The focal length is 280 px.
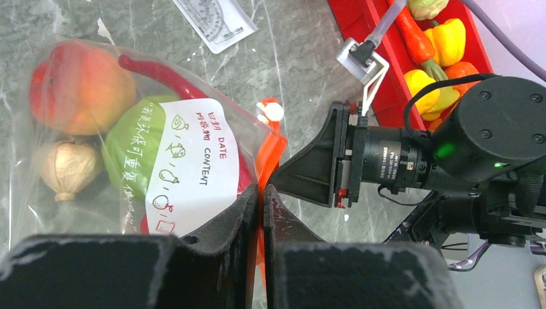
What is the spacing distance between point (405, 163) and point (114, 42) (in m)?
0.322

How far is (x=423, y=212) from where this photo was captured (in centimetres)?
48.4

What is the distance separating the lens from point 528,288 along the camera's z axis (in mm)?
615

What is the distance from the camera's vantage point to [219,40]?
0.355 meters

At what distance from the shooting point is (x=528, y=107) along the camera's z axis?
168 mm

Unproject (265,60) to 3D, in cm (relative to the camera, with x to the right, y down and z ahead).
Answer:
(-0.9, -13.4, 38.8)

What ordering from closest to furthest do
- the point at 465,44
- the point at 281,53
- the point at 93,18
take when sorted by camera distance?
the point at 93,18 → the point at 281,53 → the point at 465,44

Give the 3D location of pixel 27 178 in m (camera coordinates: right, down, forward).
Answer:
(-0.221, 0.020, 0.248)

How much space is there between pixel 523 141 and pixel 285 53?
30.9cm

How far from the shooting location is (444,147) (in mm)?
202

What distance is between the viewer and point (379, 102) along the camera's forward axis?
455 mm

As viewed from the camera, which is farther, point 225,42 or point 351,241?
point 351,241

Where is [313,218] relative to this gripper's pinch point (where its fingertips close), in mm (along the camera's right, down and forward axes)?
(63, 69, 235)

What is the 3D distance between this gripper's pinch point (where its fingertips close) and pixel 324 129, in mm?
129

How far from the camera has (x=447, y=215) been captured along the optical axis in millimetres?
480

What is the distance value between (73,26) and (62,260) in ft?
1.121

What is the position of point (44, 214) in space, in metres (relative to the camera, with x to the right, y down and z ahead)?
(-0.207, 0.052, 0.249)

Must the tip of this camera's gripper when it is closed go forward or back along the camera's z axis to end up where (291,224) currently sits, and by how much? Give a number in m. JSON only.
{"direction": "back", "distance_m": 0.060}

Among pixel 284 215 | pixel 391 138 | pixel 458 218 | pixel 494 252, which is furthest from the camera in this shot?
pixel 494 252

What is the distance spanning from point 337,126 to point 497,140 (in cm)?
11.6

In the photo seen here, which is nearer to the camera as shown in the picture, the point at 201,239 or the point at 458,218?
the point at 201,239

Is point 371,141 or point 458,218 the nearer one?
point 371,141

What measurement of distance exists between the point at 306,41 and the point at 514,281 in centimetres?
67.3

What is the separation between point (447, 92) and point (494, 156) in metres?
0.387

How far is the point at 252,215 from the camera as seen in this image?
4.10 inches

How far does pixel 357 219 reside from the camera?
42.0cm

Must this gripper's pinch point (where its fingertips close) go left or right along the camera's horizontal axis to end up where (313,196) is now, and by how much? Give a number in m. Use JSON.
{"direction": "right", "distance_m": 0.049}
